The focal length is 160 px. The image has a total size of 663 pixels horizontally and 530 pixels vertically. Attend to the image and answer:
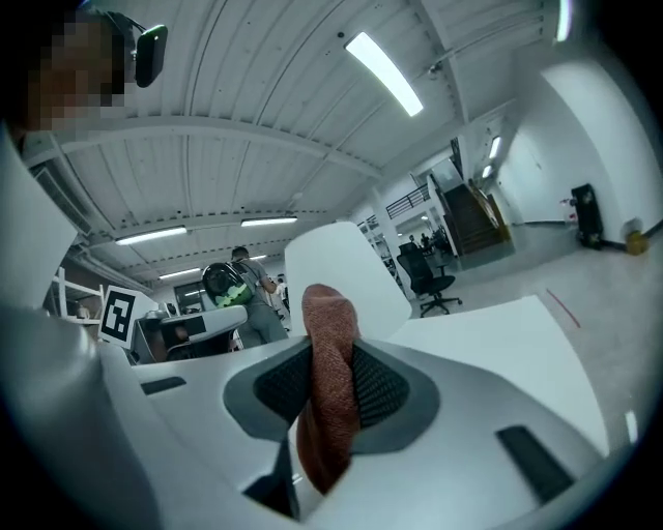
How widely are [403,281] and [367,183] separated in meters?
2.395

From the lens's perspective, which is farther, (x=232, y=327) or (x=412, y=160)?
(x=412, y=160)

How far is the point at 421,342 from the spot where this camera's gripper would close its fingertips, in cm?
50.3

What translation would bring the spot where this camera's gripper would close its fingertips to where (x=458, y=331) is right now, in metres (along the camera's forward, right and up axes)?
(0.288, 0.406, -0.169)

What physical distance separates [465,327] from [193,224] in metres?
3.730

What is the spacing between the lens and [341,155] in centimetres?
227.7

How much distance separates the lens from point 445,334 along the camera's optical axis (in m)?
0.416

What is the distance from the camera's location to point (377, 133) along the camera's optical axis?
6.716ft

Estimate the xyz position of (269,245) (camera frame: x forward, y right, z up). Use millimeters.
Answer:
(5208, -2185, 565)

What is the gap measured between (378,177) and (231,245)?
4.431 m

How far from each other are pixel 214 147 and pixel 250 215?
1.836 m

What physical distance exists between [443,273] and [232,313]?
8.885 ft

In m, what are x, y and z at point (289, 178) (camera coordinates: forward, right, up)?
(2.585, -0.781, 1.514)

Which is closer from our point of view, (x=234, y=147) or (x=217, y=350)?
(x=217, y=350)

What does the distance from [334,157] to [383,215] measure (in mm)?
1750

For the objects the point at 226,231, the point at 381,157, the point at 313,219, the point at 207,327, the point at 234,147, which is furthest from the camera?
the point at 313,219

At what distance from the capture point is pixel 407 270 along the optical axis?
232.4 centimetres

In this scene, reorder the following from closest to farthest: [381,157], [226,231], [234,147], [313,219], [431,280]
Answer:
[234,147], [431,280], [381,157], [226,231], [313,219]

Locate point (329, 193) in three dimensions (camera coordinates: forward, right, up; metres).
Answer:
(3.547, -0.065, 1.647)

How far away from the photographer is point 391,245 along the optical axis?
10.844 feet

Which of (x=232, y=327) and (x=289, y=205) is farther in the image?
(x=289, y=205)

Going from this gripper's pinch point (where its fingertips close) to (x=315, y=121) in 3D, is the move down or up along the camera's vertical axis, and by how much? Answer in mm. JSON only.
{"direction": "up", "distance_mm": 1852}

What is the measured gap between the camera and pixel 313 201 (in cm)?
368.3

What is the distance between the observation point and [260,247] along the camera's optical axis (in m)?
5.006

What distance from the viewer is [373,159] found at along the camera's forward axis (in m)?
2.748

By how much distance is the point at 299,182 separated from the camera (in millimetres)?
2811

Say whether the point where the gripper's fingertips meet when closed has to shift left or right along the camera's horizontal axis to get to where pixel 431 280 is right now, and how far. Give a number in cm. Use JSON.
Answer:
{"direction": "right", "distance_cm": 158.4}
